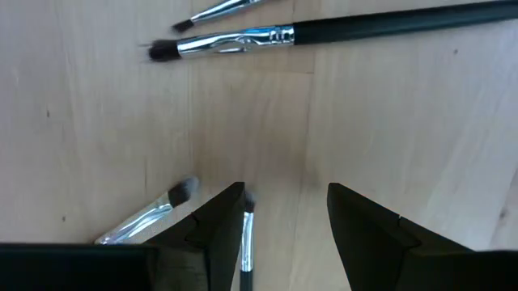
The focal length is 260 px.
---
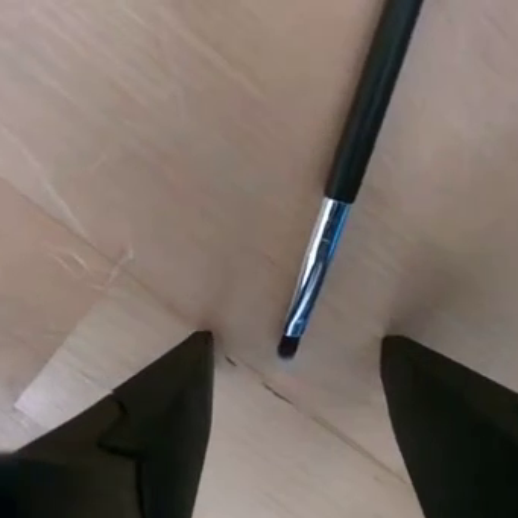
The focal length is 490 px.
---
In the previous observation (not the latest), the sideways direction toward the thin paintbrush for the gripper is right.
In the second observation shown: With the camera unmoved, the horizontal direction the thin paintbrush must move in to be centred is left.
